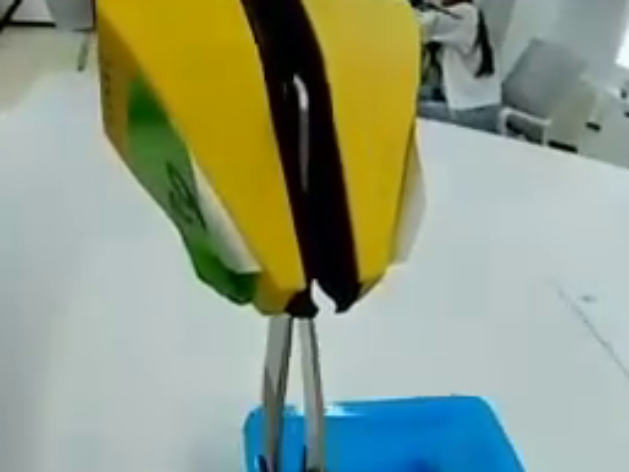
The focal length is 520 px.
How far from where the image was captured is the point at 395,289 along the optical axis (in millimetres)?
405

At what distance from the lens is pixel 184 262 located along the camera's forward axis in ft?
1.207

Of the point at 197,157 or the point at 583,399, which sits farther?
the point at 583,399

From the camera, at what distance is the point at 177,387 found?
27.0cm

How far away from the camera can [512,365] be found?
356 mm

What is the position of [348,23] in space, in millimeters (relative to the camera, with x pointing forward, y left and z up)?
(85, -6, 37)

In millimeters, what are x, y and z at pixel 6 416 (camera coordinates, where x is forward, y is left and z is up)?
(218, 156, -91)

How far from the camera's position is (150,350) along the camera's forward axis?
0.946ft

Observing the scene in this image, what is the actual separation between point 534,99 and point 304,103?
250.5 centimetres

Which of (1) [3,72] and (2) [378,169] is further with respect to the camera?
(1) [3,72]

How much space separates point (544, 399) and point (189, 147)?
0.343 m

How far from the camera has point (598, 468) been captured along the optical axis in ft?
0.918

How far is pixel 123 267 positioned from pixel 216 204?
30.6 centimetres

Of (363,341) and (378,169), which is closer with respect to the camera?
(378,169)

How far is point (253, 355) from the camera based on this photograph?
12.12 inches

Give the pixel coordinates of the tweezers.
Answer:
(277, 385)

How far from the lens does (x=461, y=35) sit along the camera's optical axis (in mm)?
2057

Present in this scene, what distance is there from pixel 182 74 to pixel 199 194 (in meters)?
0.018
